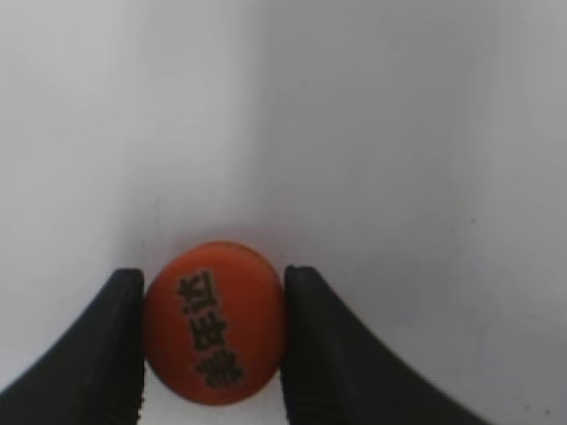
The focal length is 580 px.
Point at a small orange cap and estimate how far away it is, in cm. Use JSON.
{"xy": [215, 312], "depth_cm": 11.0}
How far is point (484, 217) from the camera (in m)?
0.124
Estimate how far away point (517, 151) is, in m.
0.123
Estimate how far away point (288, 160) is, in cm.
12.8
